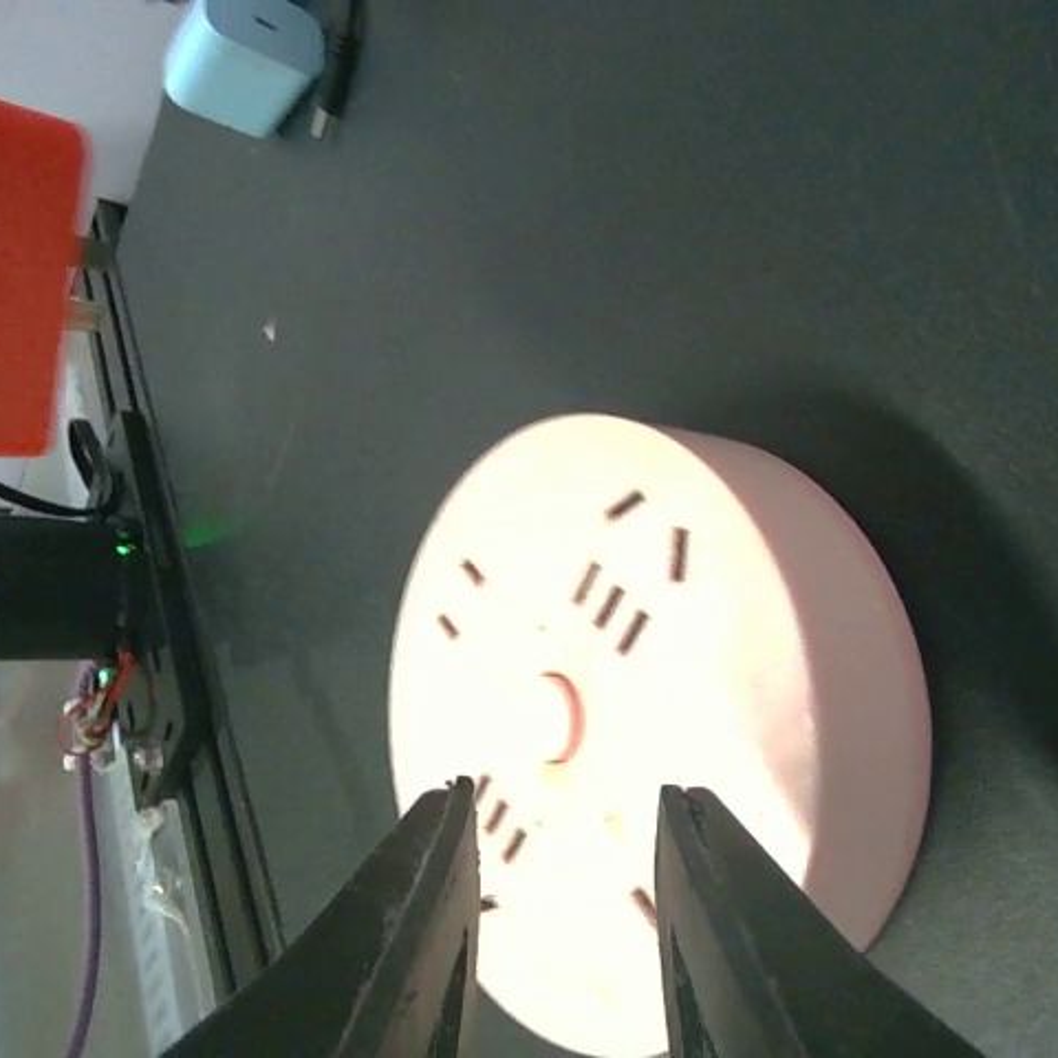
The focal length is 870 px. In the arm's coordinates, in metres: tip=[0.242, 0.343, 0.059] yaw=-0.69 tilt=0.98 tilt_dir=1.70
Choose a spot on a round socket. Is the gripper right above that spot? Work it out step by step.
Round socket: at (662, 706)
Going straight down, the gripper lands at: (723, 804)
Error right in the image ≈ -0.010 m
Error up in the image ≈ 0.012 m
Image right, in the arm's axes = (cos(yaw), sin(yaw)) = (cos(-0.69), sin(-0.69)) = (0.771, -0.637)
Image up, in the arm's axes = (-sin(yaw), cos(yaw)) = (0.637, 0.771)
Move = error right × image right + error up × image up = -0.010 × (0.771, -0.637) + 0.012 × (0.637, 0.771) = (0.000, 0.016) m
New position = tip + move = (0.242, 0.343) + (0.000, 0.016) = (0.242, 0.359) m
Distance to move = √(0.000² + 0.016²) = 0.016 m
Lined up (within 0.02 m)? 0.016 < 0.02, so yes
